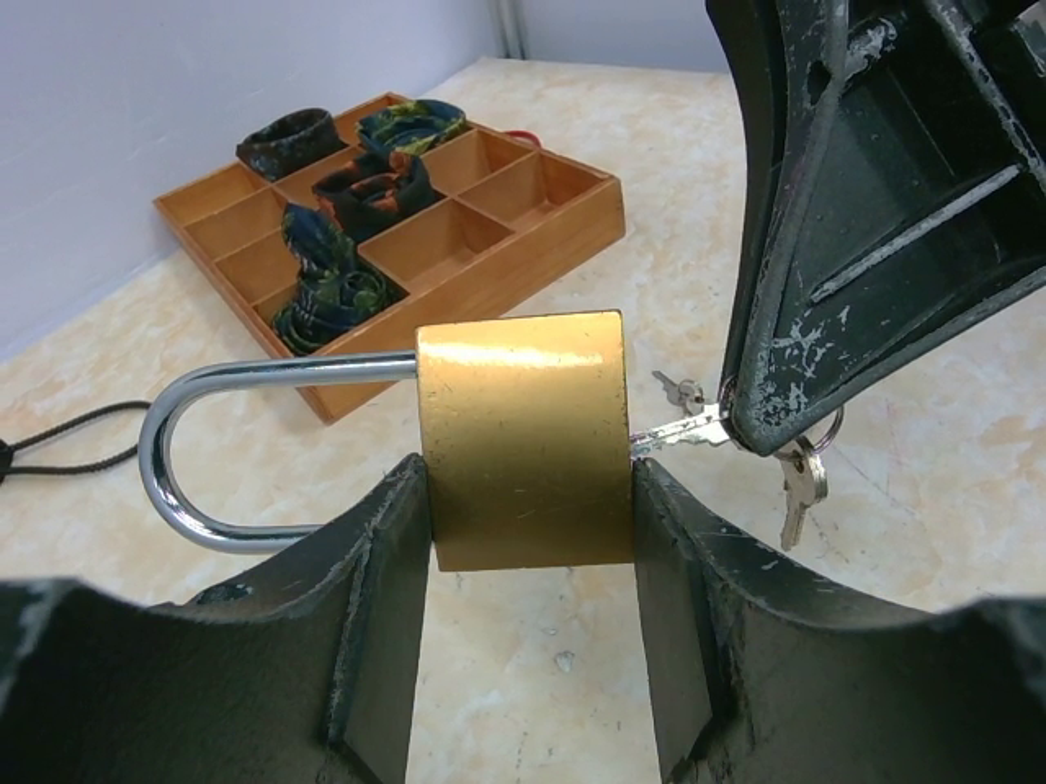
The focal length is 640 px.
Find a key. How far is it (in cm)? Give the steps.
Pixel: (804, 469)
Endpoints: (786, 494), (827, 492)
Size in pixels = √((827 - 786)² + (494 - 492)²) = 41 px
True size ≈ 1.1 cm
Distance = focal length · true size / size in pixels = 640 · 1.1 / 41 = 17.2 cm
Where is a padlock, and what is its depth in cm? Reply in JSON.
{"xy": [520, 396], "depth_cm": 13.4}
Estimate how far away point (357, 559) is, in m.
0.088
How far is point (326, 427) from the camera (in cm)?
39.8
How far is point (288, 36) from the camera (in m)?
0.629
